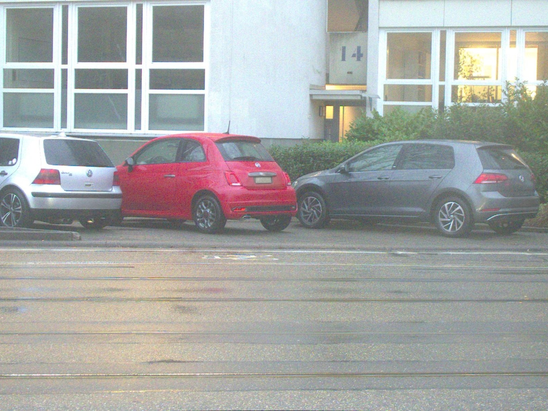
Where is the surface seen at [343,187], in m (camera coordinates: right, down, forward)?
(1.10, -0.28, 18.65)

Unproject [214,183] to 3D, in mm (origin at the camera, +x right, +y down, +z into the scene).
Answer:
(-875, -325, 17207)

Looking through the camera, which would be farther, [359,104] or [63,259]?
[359,104]

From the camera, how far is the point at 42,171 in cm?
1642

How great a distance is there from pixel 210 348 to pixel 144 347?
0.45m

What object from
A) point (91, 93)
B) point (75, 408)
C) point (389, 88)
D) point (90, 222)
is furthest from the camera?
point (389, 88)

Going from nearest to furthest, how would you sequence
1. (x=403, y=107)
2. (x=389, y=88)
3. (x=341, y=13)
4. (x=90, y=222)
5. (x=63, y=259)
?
(x=63, y=259), (x=90, y=222), (x=403, y=107), (x=389, y=88), (x=341, y=13)

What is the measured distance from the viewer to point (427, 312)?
988cm

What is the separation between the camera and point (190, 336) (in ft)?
28.1

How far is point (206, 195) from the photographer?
57.2ft

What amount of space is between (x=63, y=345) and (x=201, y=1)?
704 inches

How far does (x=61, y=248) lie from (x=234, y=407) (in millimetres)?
9040

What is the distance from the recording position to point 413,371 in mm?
7458

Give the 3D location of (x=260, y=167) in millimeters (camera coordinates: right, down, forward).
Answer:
(-205, -558, 17392)

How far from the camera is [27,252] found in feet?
47.0

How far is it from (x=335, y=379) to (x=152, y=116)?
746 inches

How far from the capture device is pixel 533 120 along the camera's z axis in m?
24.4

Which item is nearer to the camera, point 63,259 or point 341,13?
point 63,259

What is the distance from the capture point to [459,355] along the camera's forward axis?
7.97 meters

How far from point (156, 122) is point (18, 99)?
3552 mm

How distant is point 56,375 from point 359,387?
183cm

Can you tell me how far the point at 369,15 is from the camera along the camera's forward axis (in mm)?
35737

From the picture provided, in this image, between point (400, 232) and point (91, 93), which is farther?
point (91, 93)
